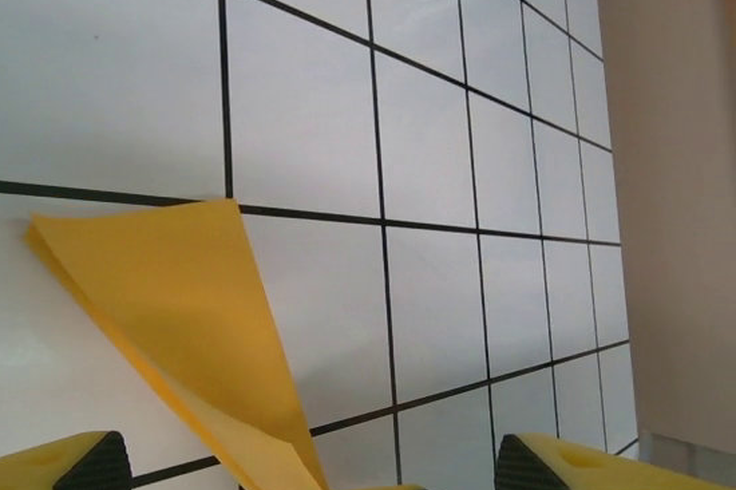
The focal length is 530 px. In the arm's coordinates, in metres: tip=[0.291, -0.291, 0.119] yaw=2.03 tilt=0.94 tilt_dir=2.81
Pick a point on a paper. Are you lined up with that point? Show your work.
Paper: pixel (188, 301)
Going straight down, the gripper lands at: (75, 404)
Error right in the image ≈ 0.039 m
Error up in the image ≈ 0.036 m
Image right, in the arm's axes = (cos(yaw), sin(yaw)) = (cos(2.03), sin(2.03)) = (-0.443, 0.896)
Image up, in the arm's axes = (-sin(yaw), cos(yaw)) = (-0.896, -0.443)
Move = error right × image right + error up × image up = 0.039 × (-0.443, 0.896) + 0.036 × (-0.896, -0.443) = (-0.050, 0.019) m
Goal = tip + move = (0.291, -0.291) + (-0.050, 0.019) = (0.241, -0.272) m
Distance to move = √((-0.050)² + 0.019²) = 0.053 m
Lined up (within 0.02 m)? 0.053 ≥ 0.02, so no
